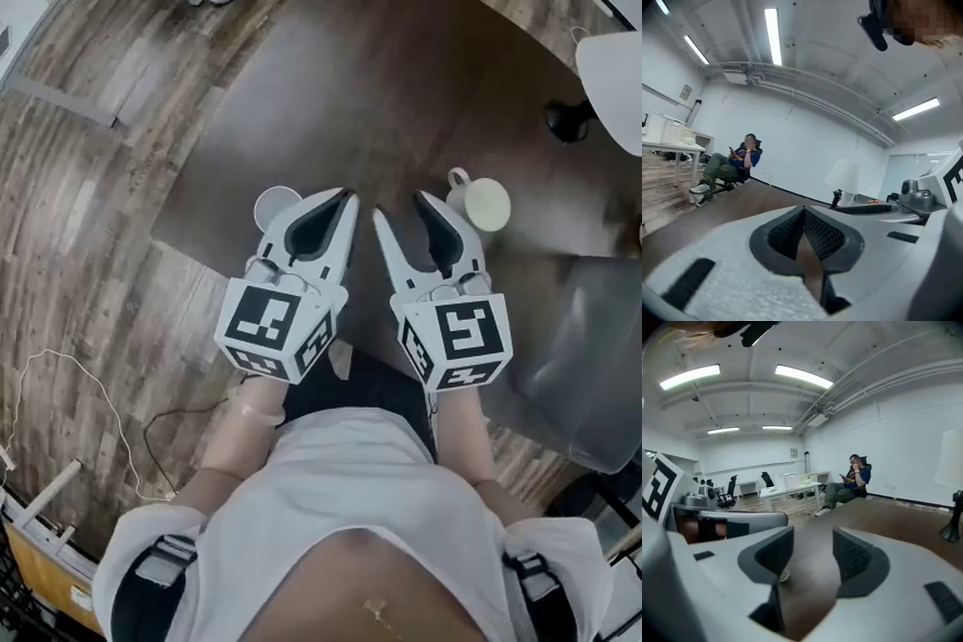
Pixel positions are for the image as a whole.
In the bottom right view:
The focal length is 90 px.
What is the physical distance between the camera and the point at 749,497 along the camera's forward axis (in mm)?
3904

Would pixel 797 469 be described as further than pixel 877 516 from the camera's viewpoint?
Yes

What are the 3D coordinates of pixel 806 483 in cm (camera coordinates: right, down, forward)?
(6.4, 3.5, 148.1)

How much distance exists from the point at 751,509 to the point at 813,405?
3592mm

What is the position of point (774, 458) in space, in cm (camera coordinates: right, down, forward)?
(-148.3, -120.2, 486.1)

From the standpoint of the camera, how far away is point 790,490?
1.249m

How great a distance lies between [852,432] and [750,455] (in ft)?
14.928

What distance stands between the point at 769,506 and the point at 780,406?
3556mm

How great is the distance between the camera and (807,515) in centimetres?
195.7

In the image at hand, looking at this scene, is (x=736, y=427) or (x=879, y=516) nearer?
(x=879, y=516)

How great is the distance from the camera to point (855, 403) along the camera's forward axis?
6.964 ft

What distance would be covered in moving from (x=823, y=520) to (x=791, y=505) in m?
2.288

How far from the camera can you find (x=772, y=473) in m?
4.889

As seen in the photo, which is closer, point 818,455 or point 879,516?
point 879,516

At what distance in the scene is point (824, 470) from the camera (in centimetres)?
413.0

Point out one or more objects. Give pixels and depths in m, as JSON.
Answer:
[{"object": "seated person", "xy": [851, 480], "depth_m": 1.445}]

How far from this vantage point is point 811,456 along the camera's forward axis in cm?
495.3

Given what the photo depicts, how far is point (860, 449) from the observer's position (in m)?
2.409
